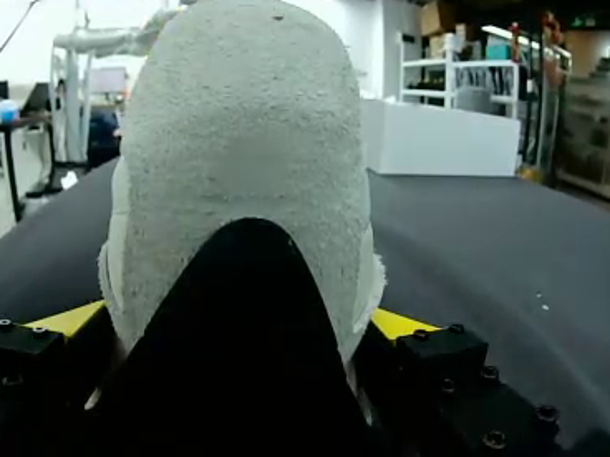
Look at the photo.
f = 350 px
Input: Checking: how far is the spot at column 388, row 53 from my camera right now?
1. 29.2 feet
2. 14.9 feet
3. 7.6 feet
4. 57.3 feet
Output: 2.
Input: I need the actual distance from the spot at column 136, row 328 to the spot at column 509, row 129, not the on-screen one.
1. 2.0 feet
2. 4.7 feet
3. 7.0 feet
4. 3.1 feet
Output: 1.
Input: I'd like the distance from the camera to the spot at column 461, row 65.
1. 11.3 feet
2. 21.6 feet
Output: 1.
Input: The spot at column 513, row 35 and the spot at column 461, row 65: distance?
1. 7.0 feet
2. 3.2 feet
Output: 2.
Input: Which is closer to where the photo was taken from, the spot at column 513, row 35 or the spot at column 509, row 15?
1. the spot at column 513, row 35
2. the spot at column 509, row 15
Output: 1.
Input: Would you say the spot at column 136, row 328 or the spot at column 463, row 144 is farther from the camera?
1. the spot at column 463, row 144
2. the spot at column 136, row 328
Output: 1.
